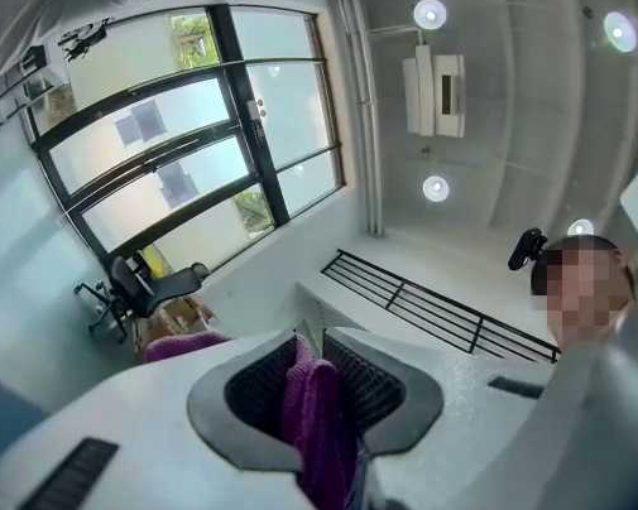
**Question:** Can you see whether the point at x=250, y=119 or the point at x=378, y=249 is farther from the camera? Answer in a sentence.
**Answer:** The farther one is the point at x=378, y=249.

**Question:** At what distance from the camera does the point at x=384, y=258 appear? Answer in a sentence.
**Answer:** I'd estimate 3.60 m.

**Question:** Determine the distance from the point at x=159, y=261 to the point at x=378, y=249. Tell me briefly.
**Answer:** 3.70 m

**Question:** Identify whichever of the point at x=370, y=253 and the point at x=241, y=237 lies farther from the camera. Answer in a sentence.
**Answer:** The point at x=370, y=253 is further away.

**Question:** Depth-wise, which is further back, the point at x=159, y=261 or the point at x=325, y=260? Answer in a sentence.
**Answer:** The point at x=325, y=260, it's more distant.

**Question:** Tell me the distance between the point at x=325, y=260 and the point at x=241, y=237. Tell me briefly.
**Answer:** Close to 1.75 m.

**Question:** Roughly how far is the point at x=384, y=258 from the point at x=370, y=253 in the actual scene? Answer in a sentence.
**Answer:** It's about 0.30 m.

